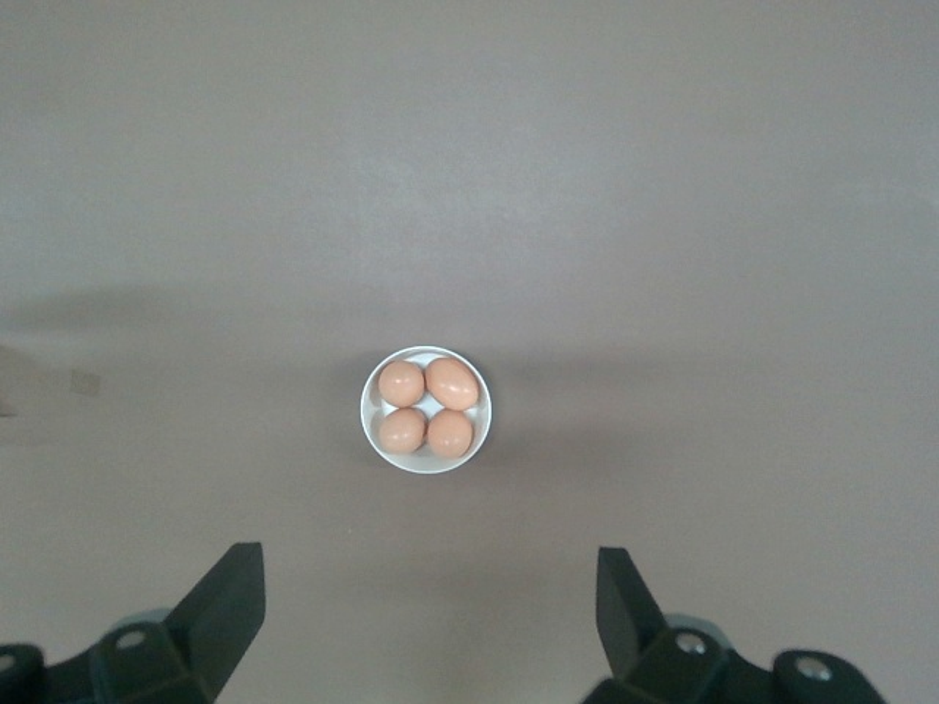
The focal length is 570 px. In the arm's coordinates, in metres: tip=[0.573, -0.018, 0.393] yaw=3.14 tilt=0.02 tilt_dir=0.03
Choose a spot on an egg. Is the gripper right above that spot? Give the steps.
Egg: pixel (451, 382)
Going straight down, the gripper lands at: (465, 374)
Error right in the image ≈ -0.013 m
Error up in the image ≈ -0.006 m
Image right, in the arm's axes = (cos(yaw), sin(yaw)) = (cos(3.14), sin(3.14)) = (-1.000, 0.002)
Image up, in the arm's axes = (-sin(yaw), cos(yaw)) = (-0.002, -1.000)
Move = error right * image right + error up * image up = -0.013 * (-1.000, 0.002) + (-0.006) * (-0.002, -1.000) = (0.013, 0.006) m
Goal = tip + move = (0.573, -0.018) + (0.013, 0.006) = (0.586, -0.012) m
Distance to move = sqrt(0.013^2 + 0.006^2) = 0.014 m
Lined up (within 0.02 m)? 0.014 < 0.02, so yes
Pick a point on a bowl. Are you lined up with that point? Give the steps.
Bowl: pixel (421, 462)
Going straight down, the gripper lands at: (465, 374)
Error right in the image ≈ -0.043 m
Error up in the image ≈ -0.085 m
Image right, in the arm's axes = (cos(yaw), sin(yaw)) = (cos(3.14), sin(3.14)) = (-1.000, 0.002)
Image up, in the arm's axes = (-sin(yaw), cos(yaw)) = (-0.002, -1.000)
Move = error right * image right + error up * image up = -0.043 * (-1.000, 0.002) + (-0.085) * (-0.002, -1.000) = (0.043, 0.085) m
Goal = tip + move = (0.573, -0.018) + (0.043, 0.085) = (0.616, 0.067) m
Distance to move = sqrt(0.043^2 + 0.085^2) = 0.095 m
Lined up (within 0.02 m)? 0.095 >= 0.02, so no
